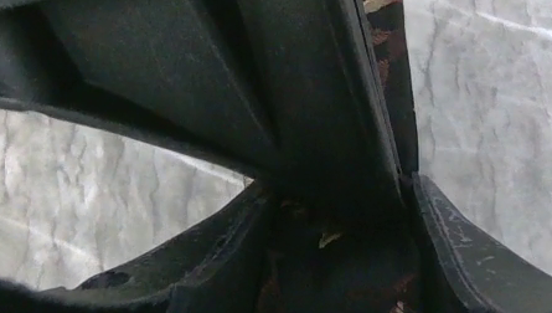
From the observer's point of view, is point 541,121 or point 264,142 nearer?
point 264,142

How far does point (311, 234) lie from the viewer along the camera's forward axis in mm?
134

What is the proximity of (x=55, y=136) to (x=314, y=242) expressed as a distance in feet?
0.327

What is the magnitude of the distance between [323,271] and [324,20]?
0.227ft

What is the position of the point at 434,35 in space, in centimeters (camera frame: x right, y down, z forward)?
(4.8, -3.7, 15.6)

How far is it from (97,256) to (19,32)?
10.0 centimetres

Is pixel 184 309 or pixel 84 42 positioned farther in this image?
pixel 84 42

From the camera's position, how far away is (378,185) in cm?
11.3

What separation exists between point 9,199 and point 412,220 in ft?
0.427

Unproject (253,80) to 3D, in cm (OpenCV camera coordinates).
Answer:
(-0.4, -1.4, 9.6)

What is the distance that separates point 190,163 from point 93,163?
32 millimetres

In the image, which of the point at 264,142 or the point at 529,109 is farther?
the point at 529,109

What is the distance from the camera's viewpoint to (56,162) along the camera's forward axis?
18.5 cm

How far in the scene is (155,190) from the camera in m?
0.174

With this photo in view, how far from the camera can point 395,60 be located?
0.157 m

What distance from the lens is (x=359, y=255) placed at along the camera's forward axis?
0.131 meters

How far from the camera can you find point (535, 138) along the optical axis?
14.3 centimetres

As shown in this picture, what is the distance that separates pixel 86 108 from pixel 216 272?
0.039 m

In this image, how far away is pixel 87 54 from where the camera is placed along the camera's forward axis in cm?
9.6

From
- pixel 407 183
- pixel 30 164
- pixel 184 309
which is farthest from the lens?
pixel 30 164

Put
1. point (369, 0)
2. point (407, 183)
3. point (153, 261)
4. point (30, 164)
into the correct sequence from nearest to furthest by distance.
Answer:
point (153, 261), point (407, 183), point (369, 0), point (30, 164)

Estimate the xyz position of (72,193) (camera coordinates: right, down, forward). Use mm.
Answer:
(-62, 11, 182)

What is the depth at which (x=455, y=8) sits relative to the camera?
15.5 cm
